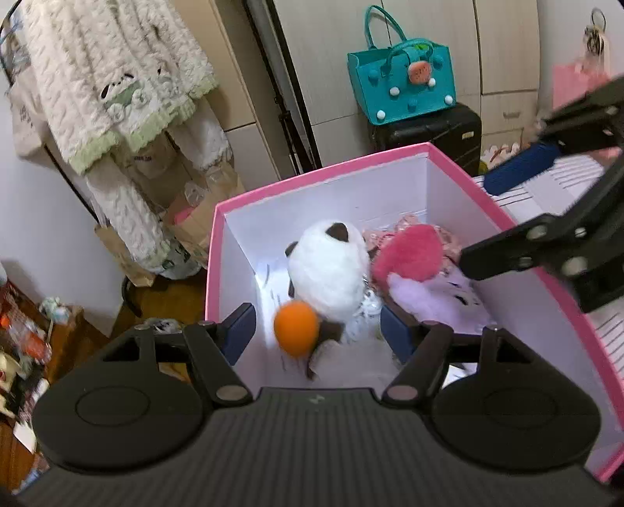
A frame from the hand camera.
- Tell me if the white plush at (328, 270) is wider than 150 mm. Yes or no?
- no
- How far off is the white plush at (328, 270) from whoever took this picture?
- About 22.8 cm from the camera.
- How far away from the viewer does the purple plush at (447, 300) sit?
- Somewhere near 18.4 cm.
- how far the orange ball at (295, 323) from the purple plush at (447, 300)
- Around 11.7 cm.
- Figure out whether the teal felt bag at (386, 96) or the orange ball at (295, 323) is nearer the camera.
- the orange ball
